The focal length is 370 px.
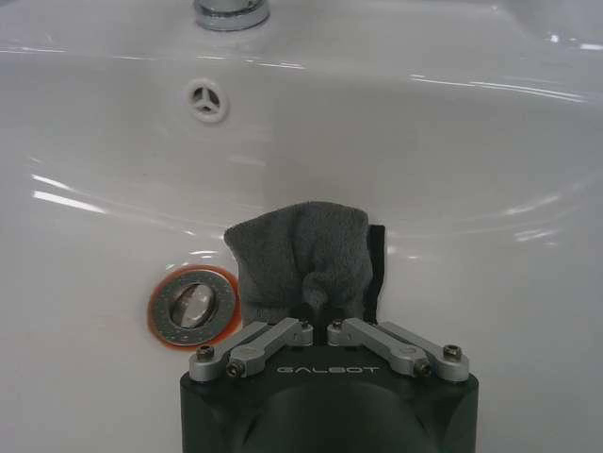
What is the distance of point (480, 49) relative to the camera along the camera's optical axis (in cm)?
22.5

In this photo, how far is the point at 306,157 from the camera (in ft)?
0.81

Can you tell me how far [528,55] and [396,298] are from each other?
0.17 meters

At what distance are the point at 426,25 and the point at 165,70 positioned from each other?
6.92 inches

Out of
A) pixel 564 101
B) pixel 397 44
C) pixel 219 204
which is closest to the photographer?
pixel 564 101

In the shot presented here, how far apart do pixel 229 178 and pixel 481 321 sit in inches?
7.75

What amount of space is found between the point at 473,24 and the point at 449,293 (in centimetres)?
18.2

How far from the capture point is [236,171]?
26.4cm

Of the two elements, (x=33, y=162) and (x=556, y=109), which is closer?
(x=556, y=109)

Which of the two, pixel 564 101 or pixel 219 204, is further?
pixel 219 204

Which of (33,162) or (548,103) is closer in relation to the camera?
(548,103)

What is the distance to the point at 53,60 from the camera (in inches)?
9.65

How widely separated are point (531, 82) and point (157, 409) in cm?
30.0

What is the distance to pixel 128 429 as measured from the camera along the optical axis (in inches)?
9.00

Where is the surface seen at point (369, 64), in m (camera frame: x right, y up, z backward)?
(0.044, 0.099, -0.218)

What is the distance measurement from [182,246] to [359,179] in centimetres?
14.7

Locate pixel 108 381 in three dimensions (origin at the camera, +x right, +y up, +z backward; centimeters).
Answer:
(-12.7, -10.3, -24.6)

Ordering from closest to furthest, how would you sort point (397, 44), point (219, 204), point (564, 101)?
point (564, 101)
point (397, 44)
point (219, 204)

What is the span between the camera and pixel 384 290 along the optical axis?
0.25m

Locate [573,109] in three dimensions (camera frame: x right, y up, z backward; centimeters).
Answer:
(15.3, 6.6, -19.8)

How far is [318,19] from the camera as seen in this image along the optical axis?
25.0 cm

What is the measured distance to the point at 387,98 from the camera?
0.22m

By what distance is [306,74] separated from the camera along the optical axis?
219 millimetres
